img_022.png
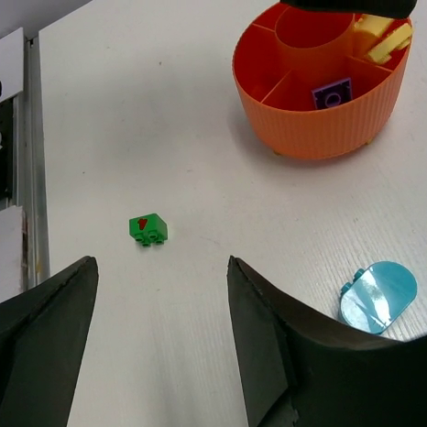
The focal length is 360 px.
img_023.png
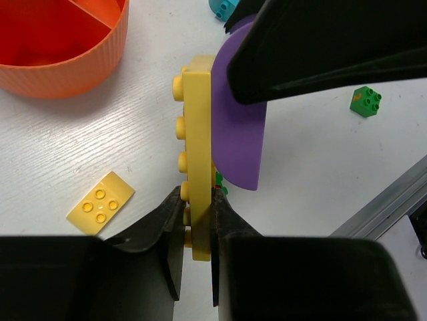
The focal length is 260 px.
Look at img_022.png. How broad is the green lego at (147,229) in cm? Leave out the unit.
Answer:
4.3
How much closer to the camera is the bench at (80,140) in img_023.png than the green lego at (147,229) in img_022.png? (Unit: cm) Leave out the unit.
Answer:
11.3
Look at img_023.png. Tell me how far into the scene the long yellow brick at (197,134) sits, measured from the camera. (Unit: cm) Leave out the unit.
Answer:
10.0
